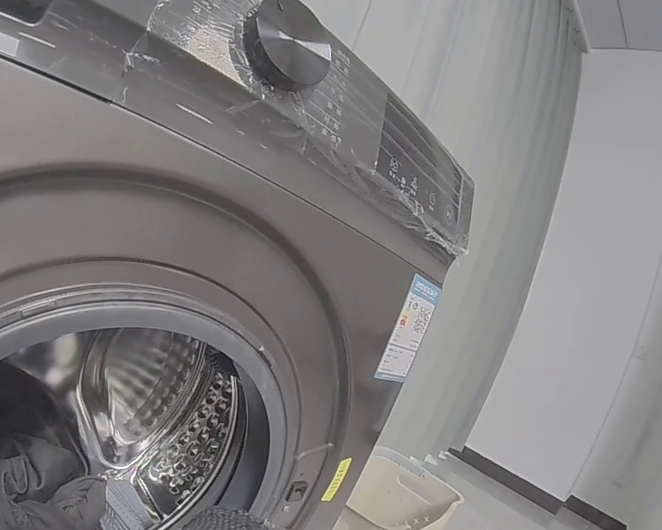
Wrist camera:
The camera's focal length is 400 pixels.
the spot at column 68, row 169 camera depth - 0.173 m.
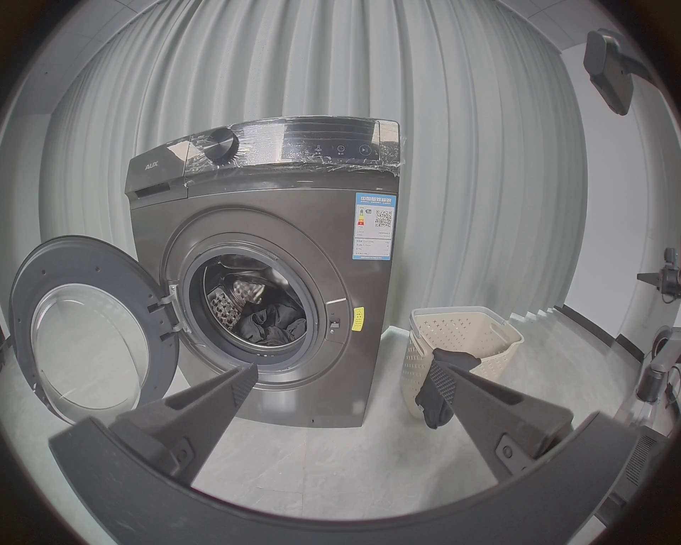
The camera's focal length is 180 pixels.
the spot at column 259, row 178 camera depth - 0.263 m.
